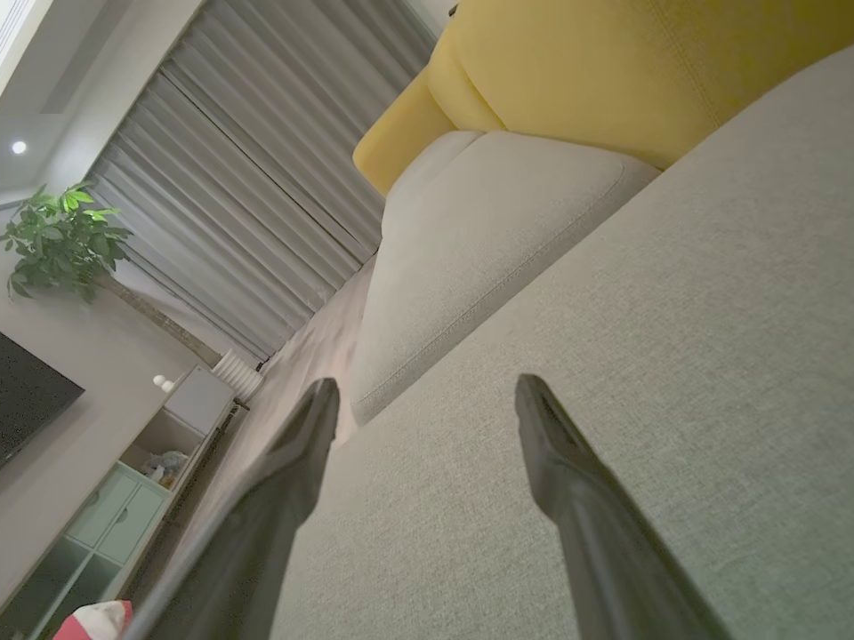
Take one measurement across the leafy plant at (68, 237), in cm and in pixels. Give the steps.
True size: about 78.3 cm
Endpoints: (20, 295), (98, 203)
Apparent size = sqrt((98 - 20)^2 + (295 - 203)^2) = 121 px
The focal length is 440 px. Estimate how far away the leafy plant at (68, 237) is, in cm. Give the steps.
Distance from the camera = focal length * true size / apparent size = 440 * 78.3 / 121 = 284.7 cm
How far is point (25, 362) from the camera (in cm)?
236.7
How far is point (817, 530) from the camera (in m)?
0.14
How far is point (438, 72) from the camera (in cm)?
171.9
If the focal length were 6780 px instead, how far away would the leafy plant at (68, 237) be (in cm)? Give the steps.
Distance from the camera = focal length * true size / apparent size = 6780 * 78.3 / 121 = 4387.4 cm
